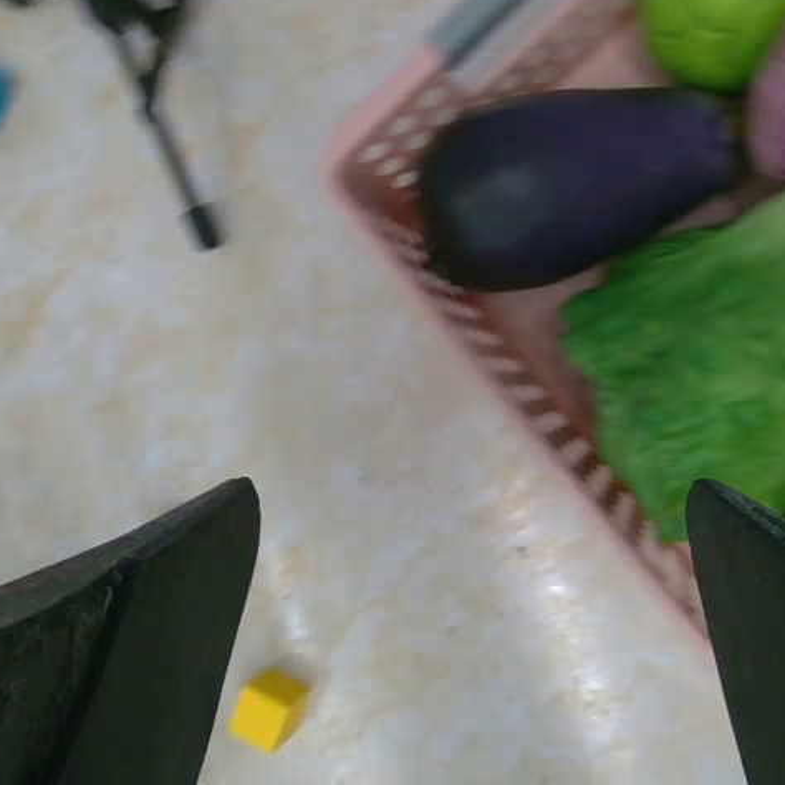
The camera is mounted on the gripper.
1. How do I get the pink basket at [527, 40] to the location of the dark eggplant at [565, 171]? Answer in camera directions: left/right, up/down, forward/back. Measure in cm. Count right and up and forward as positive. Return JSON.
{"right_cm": 1.3, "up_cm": -5.4, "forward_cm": -1.1}
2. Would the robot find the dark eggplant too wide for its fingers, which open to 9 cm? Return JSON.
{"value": false}
